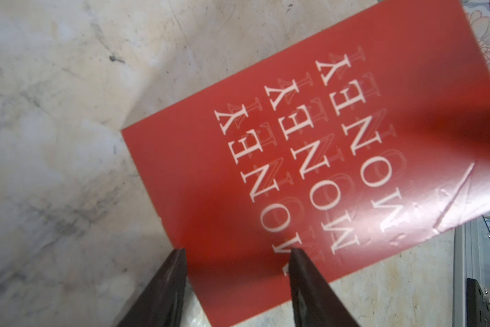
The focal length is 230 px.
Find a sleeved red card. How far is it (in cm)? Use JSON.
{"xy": [339, 152], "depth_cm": 9.4}
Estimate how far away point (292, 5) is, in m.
0.195
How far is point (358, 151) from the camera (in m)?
0.093
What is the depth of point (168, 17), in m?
0.120
